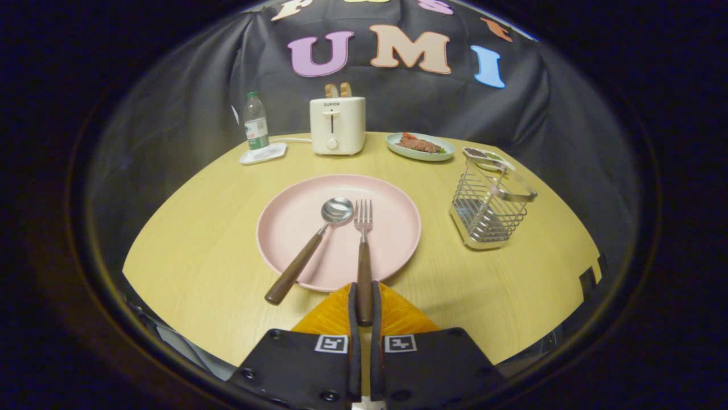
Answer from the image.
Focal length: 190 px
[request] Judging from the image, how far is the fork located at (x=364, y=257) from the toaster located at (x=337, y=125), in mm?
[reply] 345
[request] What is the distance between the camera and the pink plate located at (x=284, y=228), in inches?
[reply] 8.9
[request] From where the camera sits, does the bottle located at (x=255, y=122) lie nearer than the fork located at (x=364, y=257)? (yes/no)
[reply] No
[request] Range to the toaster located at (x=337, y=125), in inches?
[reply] 14.7
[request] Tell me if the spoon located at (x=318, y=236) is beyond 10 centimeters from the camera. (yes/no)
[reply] Yes
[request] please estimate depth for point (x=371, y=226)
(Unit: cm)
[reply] 23.5
